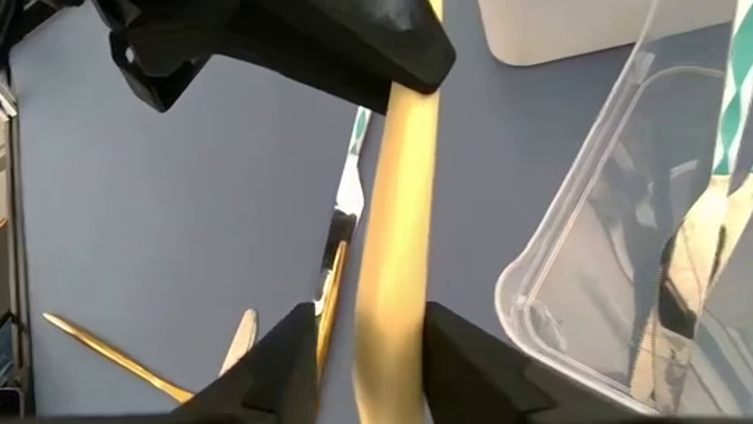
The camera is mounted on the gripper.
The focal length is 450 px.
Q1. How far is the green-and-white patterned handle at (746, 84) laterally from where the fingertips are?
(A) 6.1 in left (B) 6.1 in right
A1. B

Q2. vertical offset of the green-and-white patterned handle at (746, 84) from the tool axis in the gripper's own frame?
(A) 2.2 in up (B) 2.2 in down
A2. A

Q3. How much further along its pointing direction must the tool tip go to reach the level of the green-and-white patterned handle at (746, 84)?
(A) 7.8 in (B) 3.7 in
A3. B

